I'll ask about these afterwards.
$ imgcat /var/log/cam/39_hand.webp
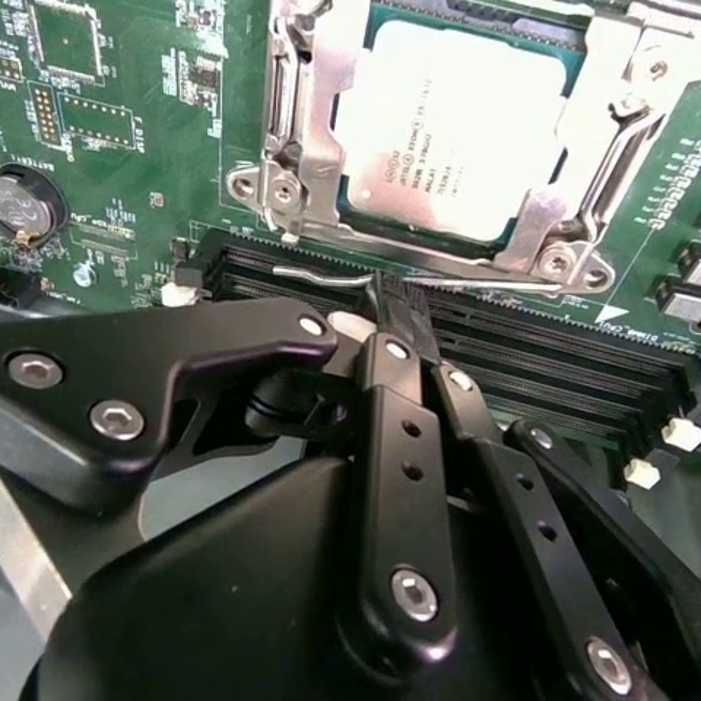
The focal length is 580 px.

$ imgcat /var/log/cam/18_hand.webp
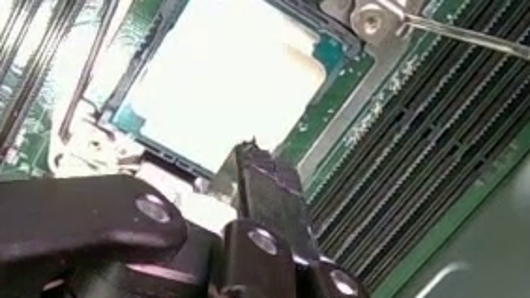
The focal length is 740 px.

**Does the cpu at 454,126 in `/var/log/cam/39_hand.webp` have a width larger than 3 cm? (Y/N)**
Y

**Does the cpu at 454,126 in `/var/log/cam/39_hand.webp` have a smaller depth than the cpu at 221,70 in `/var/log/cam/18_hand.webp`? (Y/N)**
Y

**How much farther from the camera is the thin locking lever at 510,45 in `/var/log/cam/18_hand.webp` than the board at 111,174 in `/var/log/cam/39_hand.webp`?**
4.1 cm

